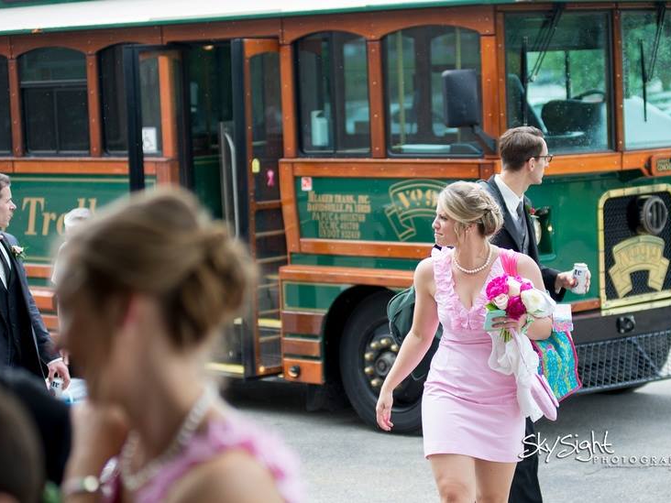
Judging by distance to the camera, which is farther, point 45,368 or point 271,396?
point 271,396

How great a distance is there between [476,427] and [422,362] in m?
4.04

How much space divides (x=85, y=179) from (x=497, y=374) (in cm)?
760

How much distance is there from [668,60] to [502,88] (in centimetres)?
181

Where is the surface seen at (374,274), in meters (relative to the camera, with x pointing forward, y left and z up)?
(12.10, -0.25, -0.14)

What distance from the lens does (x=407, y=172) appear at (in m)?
11.9

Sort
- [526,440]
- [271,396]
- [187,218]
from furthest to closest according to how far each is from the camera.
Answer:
[271,396] → [526,440] → [187,218]

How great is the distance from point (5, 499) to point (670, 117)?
34.8ft

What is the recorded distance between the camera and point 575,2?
11687 mm

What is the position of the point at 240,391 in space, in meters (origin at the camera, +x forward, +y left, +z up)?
(14.70, 0.73, -1.07)

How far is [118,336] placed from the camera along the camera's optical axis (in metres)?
2.64

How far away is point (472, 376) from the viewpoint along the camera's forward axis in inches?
282

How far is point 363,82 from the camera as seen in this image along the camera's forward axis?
40.4 ft

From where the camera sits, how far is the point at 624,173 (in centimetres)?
1218

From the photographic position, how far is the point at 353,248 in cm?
1232

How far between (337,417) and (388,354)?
1.02 meters

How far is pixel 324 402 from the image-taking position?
42.9 ft

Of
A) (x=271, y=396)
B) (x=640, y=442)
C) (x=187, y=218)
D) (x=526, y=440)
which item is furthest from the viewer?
(x=271, y=396)

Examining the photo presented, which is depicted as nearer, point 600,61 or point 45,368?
point 45,368

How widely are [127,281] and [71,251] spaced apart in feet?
0.48

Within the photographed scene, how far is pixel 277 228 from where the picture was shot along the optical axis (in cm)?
1301

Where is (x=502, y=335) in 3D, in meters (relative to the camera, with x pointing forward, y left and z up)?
(7.11, -0.62, -0.31)

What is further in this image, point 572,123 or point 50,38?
point 50,38
